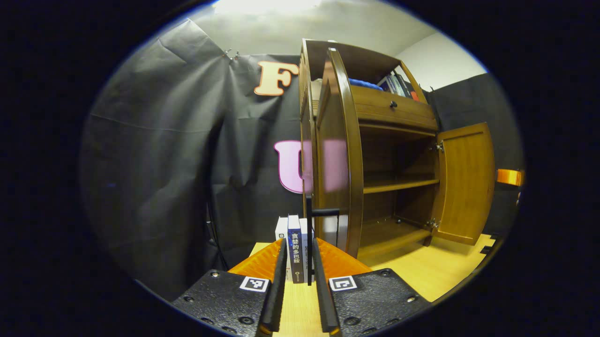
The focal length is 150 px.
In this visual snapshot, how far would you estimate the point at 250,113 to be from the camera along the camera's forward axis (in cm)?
68.8

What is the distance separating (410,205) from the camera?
0.627 metres

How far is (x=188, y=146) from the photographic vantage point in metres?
0.400

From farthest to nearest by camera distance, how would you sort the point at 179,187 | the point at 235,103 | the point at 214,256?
the point at 235,103, the point at 214,256, the point at 179,187

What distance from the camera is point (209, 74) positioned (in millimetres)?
473

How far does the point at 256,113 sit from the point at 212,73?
35.9cm

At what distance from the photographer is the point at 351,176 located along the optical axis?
5.80 inches

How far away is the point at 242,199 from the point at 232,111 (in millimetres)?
492

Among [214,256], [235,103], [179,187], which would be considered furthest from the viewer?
[235,103]

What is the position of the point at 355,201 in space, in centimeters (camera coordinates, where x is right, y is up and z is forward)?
(5.7, -3.5, 14.3)

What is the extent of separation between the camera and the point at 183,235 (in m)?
0.343

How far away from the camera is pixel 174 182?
34.4 cm

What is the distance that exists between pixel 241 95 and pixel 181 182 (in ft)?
1.950

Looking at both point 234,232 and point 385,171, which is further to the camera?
point 385,171

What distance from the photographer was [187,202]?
0.388 m

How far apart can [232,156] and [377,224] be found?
0.850 metres

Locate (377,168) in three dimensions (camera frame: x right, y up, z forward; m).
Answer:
(0.418, 0.014, 0.728)

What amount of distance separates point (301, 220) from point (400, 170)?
63.5cm

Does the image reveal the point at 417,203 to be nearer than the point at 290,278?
No

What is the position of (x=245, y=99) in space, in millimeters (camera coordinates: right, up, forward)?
(-291, 437, 684)

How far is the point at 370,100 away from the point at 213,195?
27.23 inches

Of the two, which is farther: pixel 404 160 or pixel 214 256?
pixel 404 160

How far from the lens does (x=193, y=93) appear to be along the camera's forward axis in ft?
1.318
